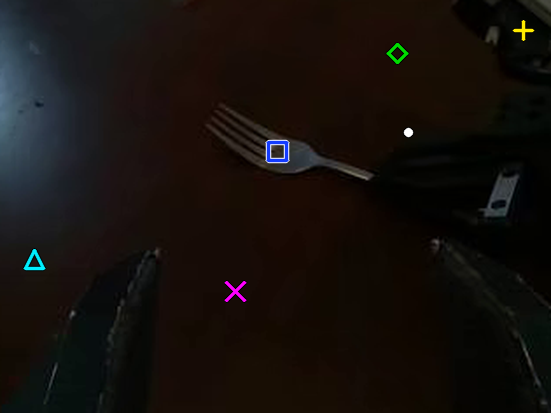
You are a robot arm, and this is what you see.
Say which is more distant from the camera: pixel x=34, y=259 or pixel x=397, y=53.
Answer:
Pixel x=397, y=53
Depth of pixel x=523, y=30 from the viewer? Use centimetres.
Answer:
24.9 centimetres
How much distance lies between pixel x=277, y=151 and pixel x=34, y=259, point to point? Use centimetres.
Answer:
12.2 centimetres
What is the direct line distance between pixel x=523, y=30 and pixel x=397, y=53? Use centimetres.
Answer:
14.1 centimetres
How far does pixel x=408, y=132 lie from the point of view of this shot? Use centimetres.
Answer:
34.8 centimetres
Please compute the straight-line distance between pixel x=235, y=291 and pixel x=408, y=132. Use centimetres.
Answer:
11.9 centimetres
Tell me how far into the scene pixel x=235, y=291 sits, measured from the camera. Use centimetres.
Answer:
29.3 centimetres
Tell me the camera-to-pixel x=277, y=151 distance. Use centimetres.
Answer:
34.5 centimetres
